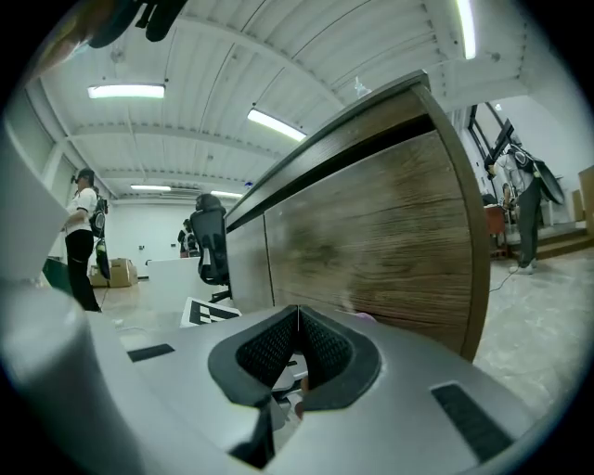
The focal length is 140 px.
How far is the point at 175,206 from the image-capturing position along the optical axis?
12.521 ft

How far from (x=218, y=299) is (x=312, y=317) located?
62.51 inches

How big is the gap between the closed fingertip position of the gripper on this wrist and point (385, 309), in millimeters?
129

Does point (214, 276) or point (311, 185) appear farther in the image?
point (214, 276)

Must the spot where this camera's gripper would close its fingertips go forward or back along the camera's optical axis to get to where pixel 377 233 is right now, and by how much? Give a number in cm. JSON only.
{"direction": "forward", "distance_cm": 5.1}

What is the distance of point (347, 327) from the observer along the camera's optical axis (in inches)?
2.84

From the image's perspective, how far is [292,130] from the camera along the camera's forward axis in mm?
2102

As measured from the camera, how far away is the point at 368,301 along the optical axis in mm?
165

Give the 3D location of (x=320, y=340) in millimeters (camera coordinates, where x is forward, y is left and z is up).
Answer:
(80, -15, -68)

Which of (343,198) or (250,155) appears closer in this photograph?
(343,198)

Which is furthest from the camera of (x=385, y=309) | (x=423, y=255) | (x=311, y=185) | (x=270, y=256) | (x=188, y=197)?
(x=188, y=197)

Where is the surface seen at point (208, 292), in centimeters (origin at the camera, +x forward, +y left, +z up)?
(144.3, 106.9, -66.3)

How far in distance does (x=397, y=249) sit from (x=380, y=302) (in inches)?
2.81

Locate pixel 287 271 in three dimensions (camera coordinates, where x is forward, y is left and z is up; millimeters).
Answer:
(295, 23, -73)

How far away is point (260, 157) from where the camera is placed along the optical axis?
297.3cm

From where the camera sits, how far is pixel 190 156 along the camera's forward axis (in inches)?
99.59

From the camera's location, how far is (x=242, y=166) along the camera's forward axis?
347.2 centimetres

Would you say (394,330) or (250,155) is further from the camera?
(250,155)

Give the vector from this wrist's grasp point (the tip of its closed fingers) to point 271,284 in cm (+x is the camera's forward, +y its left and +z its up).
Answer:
(24.2, 6.2, -6.9)

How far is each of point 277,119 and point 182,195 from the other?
13.088 feet

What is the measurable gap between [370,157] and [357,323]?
0.185 meters

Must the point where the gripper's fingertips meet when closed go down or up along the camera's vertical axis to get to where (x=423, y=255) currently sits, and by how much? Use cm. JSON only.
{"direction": "up", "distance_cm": 3.4}

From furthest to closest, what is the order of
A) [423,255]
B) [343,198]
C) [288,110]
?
[288,110]
[343,198]
[423,255]

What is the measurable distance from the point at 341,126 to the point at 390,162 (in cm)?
10.0

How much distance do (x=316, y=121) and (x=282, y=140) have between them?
856 millimetres

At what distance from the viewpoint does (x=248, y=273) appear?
45.4 centimetres

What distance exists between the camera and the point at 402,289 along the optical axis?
0.441ft
